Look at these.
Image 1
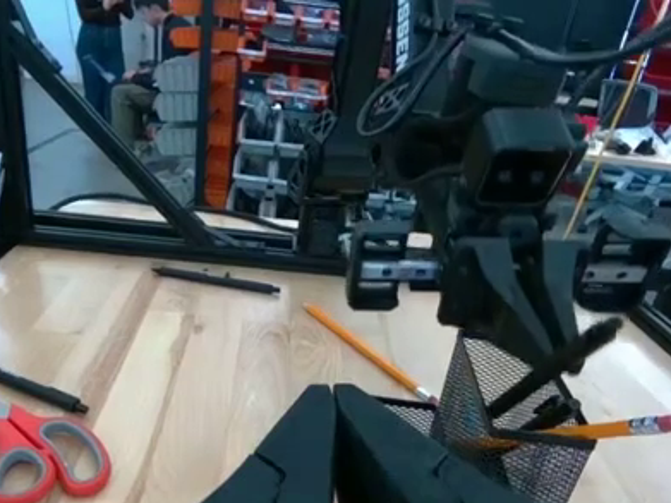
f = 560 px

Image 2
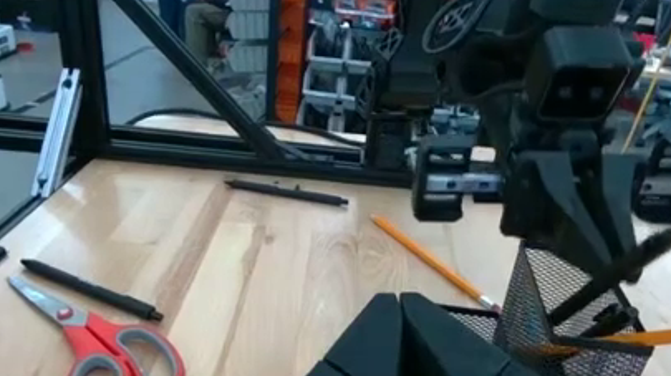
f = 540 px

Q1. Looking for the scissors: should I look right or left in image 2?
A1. left

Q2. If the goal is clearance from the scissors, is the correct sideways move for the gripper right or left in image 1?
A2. right

